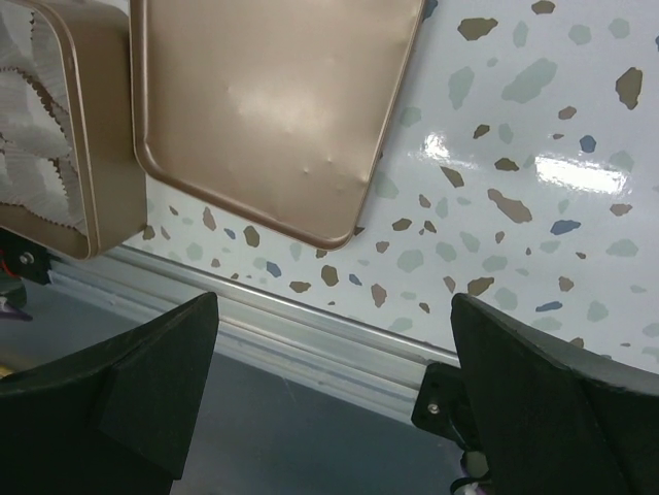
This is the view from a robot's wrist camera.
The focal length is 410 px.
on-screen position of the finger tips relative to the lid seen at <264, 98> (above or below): Below.
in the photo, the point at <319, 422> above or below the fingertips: Below.
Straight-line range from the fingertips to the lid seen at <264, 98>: 18 centimetres.
